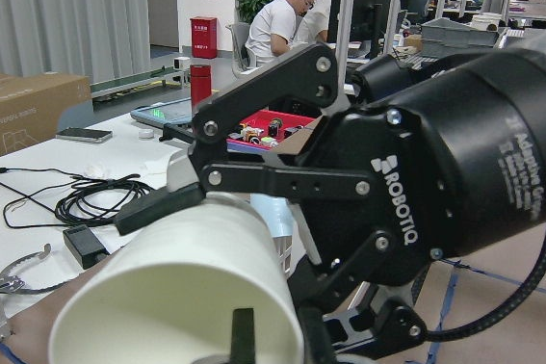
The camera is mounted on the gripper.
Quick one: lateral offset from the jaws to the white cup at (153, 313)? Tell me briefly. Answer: 45 mm to the left, more or less.
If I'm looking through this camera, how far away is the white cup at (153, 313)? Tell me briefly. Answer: Maybe 152 mm.
